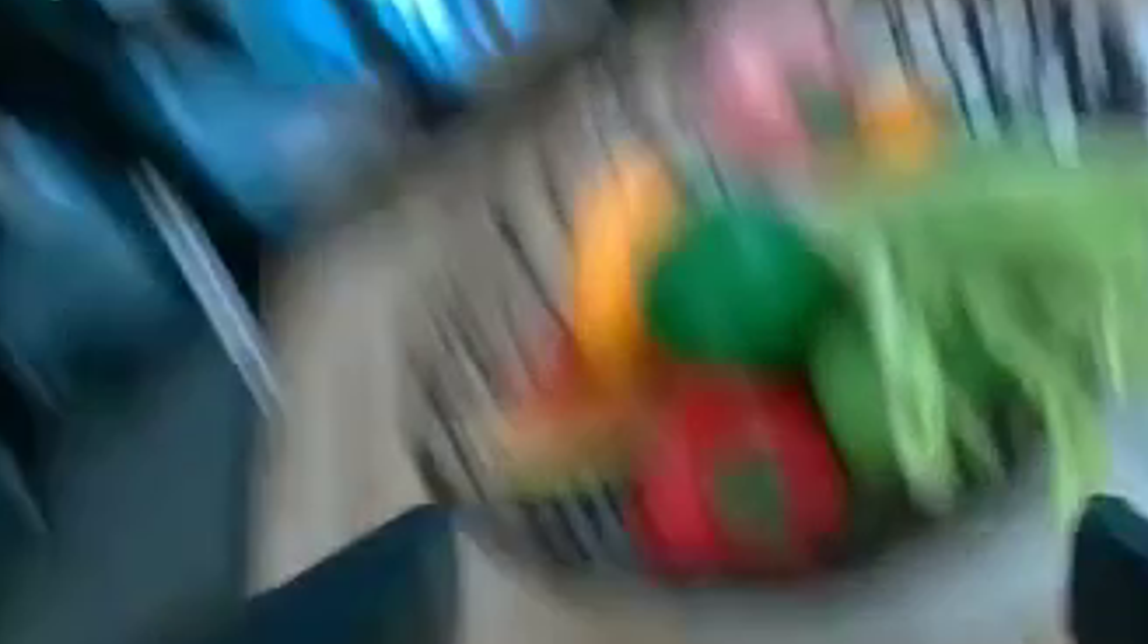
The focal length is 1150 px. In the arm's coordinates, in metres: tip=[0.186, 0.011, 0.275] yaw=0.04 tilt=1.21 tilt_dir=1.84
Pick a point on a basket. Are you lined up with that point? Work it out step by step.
Basket: pixel (523, 512)
Spot straight below the gripper: below the picture
Offset right in the picture ≈ -0.214 m
Offset up in the picture ≈ 0.233 m
Picture right, in the arm's axes = (cos(yaw), sin(yaw)) = (cos(0.04), sin(0.04)) = (0.999, 0.040)
Picture up, in the arm's axes = (-sin(yaw), cos(yaw)) = (-0.040, 0.999)
Move = offset right · picture right + offset up · picture up = -0.214 · (0.999, 0.040) + 0.233 · (-0.040, 0.999) = (-0.223, 0.224) m
New position = tip + move = (0.186, 0.011) + (-0.223, 0.224) = (-0.037, 0.235) m
Distance to move = √((-0.223)² + 0.224²) = 0.316 m
Lined up (within 0.02 m)? 0.316 ≥ 0.02, so no
